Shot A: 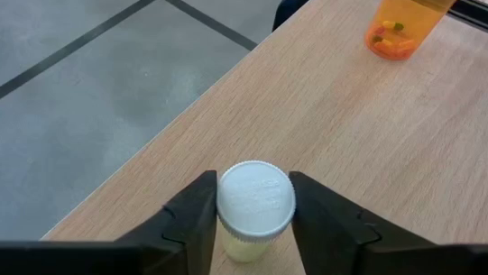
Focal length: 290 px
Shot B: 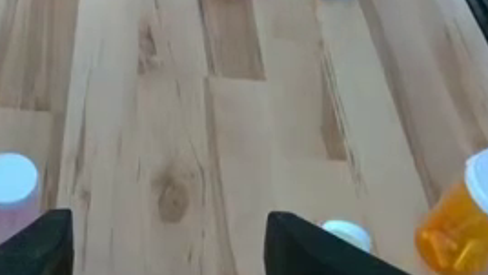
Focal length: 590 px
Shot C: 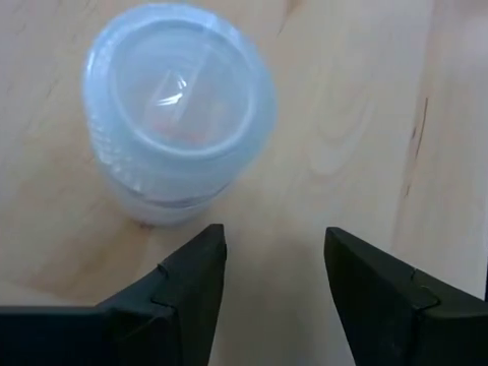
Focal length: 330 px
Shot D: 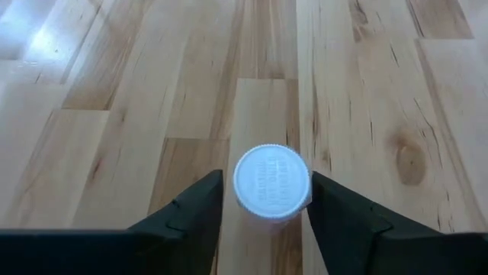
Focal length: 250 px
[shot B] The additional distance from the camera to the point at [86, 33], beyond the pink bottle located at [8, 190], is 15.6 cm.
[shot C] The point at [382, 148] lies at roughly 13.3 cm from the camera.
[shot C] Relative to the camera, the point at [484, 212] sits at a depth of 14.2 cm.
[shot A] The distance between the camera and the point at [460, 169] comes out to 16.7 cm.
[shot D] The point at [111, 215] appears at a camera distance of 14.0 cm.
